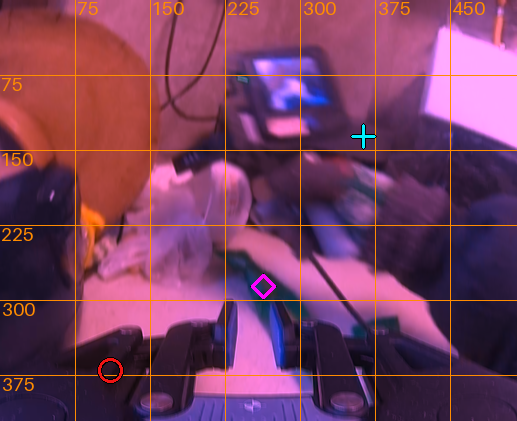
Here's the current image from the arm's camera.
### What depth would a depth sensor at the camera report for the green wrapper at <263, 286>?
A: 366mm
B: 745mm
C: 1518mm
A: 366mm

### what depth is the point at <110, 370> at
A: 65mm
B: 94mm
A: 65mm

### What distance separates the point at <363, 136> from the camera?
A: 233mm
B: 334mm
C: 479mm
C: 479mm

